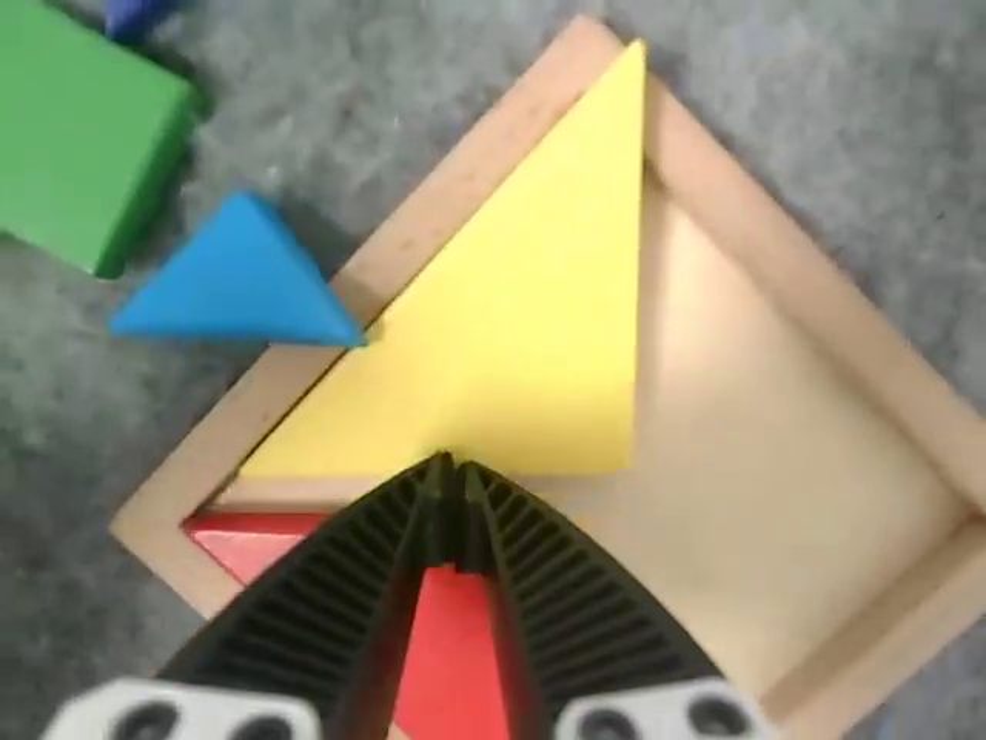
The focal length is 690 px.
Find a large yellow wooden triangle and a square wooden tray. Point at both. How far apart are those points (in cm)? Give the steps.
Large yellow wooden triangle: at (523, 341), depth ≈ 11.6 cm
Square wooden tray: at (801, 332), depth ≈ 12.2 cm
Gap across the image ≈ 4.9 cm
Depth gap = 12.2 − 11.6 = 0.6 cm
Straight-line distance = √(gap across the image² + depth gap²) = √(4.9² + 0.6²) = 4.9 cm
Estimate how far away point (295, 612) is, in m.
0.09
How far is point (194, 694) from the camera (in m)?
0.07
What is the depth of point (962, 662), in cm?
13.4
